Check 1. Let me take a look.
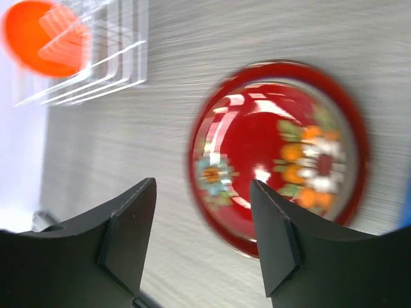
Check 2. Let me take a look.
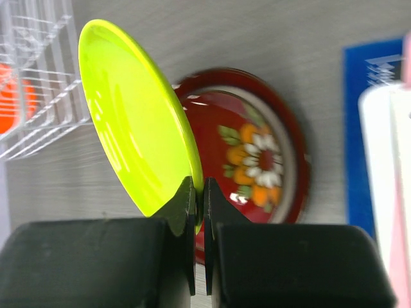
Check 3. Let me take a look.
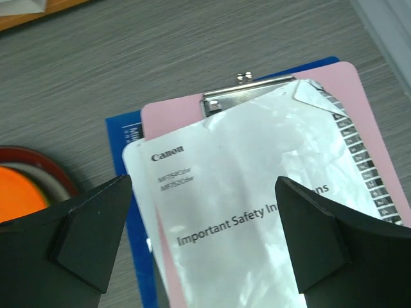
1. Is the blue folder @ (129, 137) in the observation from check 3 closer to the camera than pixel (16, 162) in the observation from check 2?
Yes
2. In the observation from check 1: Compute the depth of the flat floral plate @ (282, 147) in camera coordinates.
24.4 cm
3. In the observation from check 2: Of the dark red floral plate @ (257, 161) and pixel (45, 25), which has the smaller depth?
The dark red floral plate @ (257, 161)
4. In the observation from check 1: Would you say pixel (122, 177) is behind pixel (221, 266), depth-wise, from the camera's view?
Yes
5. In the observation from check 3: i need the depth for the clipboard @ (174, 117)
24.4 cm
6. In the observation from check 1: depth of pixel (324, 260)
5.6 cm
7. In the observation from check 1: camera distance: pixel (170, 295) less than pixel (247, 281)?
No
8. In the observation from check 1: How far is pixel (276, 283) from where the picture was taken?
9.4 cm
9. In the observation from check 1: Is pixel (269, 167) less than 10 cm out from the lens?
No
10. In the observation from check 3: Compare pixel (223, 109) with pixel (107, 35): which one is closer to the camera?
Pixel (223, 109)
